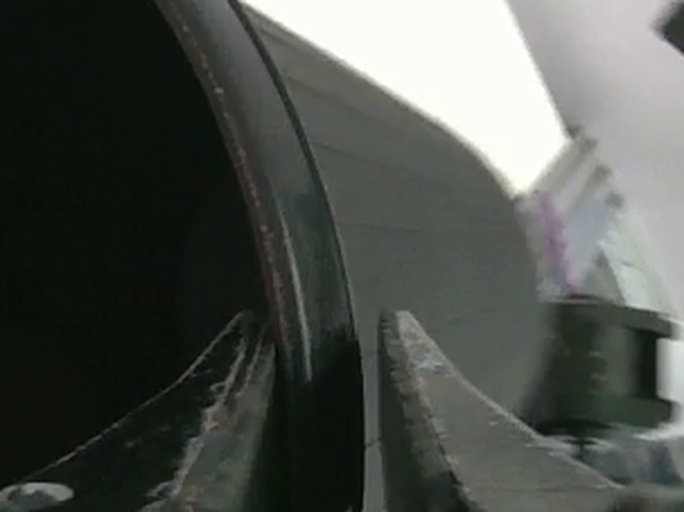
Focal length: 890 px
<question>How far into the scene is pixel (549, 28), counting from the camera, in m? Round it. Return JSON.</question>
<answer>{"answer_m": 0.75}</answer>
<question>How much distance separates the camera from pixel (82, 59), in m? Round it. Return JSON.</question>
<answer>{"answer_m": 0.20}</answer>
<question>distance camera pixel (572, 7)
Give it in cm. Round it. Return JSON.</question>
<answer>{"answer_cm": 74}</answer>
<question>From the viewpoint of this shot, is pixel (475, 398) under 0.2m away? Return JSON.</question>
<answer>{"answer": true}</answer>
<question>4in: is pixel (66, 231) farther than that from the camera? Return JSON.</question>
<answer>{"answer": true}</answer>
